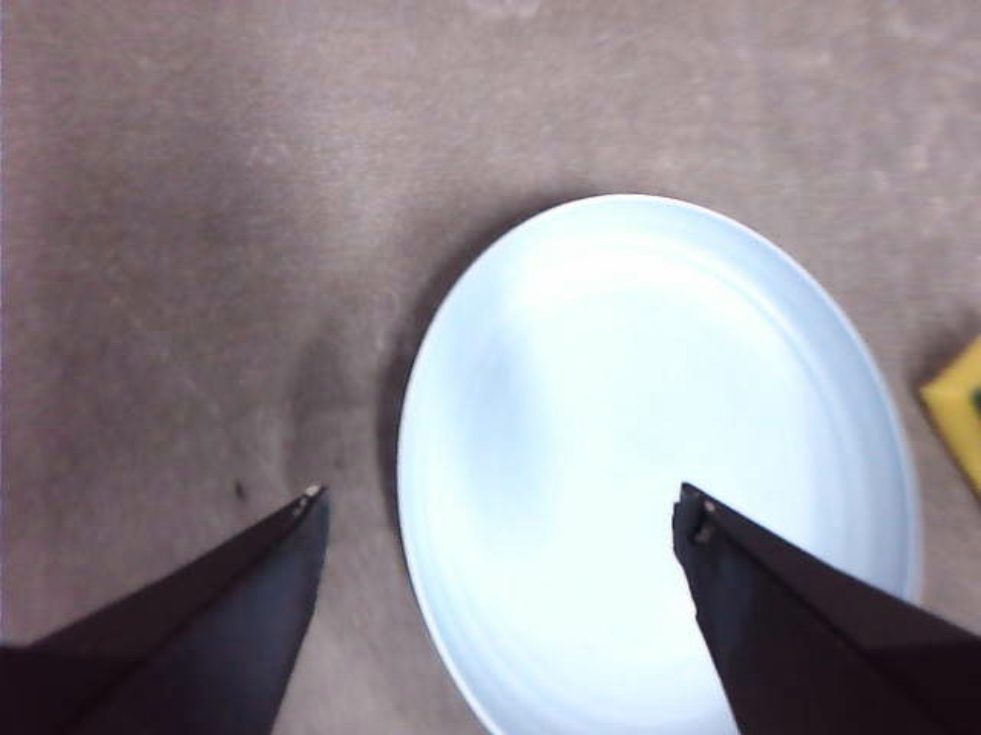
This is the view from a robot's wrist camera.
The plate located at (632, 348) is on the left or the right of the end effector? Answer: Right.
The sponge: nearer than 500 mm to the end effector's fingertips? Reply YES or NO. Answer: YES.
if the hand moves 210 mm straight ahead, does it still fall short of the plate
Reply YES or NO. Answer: NO.
